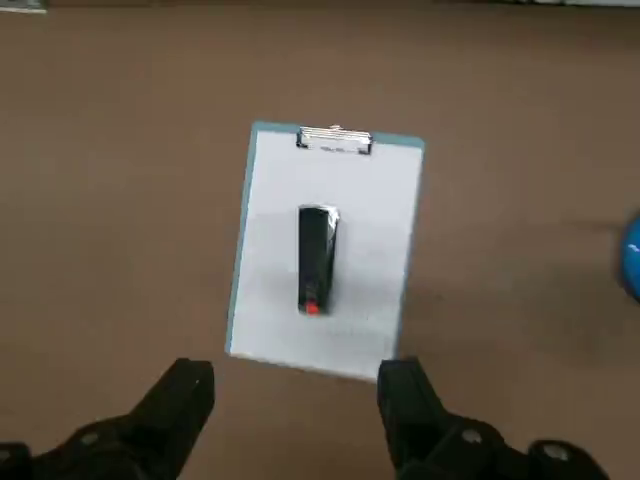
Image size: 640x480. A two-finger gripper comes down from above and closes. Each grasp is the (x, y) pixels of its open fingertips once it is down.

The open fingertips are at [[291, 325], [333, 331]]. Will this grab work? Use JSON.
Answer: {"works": false, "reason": "misses"}

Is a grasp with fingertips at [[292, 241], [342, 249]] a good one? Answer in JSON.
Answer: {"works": true}

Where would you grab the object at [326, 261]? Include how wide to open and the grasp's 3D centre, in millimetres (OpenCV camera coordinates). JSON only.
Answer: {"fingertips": [[293, 259], [340, 263]], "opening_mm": 54, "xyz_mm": [-7, 20, 447]}

